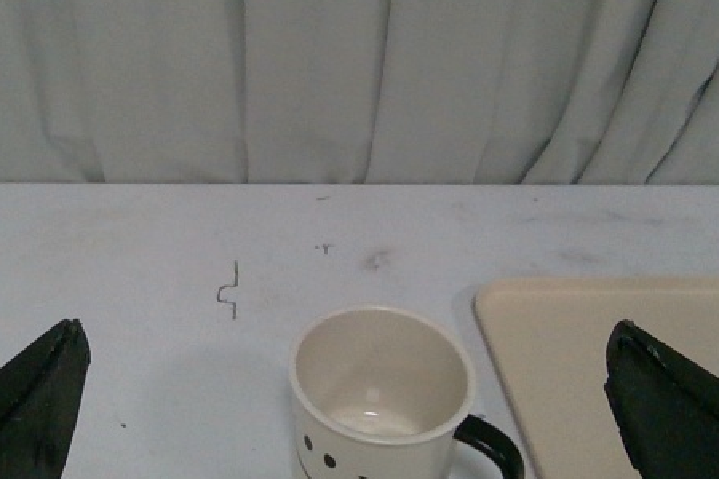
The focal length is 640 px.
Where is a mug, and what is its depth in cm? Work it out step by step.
Pixel: (379, 447)
Edge pixels: (294, 424), (478, 418)
Apparent span = √((478 − 294)² + (424 − 418)²) = 184 px
Real span ≈ 9.0 cm
Distance = focal length × real span / apparent span = 640 × 9.0 / 184 = 31.3 cm
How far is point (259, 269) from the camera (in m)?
0.531
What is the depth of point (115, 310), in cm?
48.9
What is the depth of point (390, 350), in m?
0.372
